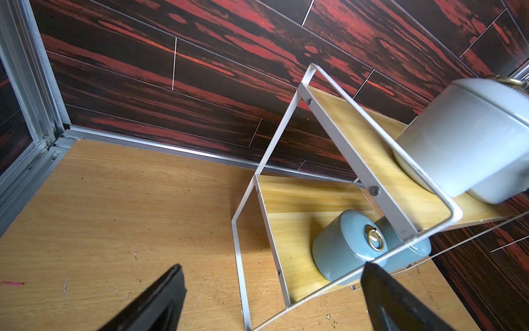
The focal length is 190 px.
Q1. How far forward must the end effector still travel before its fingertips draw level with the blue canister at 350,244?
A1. Around 10.0 centimeters forward.

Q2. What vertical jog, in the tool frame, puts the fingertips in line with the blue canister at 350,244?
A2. Move the gripper 9.2 centimeters down.

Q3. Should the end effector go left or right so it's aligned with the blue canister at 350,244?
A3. Right, as far as I can tell.

